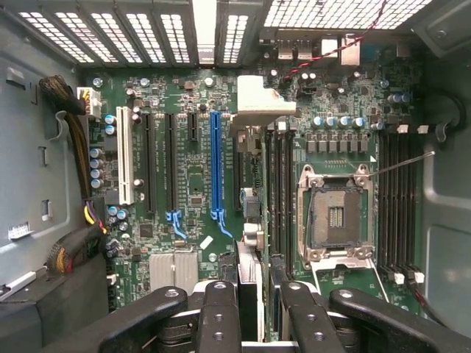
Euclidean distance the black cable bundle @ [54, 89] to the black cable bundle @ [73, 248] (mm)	110
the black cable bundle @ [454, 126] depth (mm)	256
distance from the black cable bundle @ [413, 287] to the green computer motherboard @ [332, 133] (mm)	167
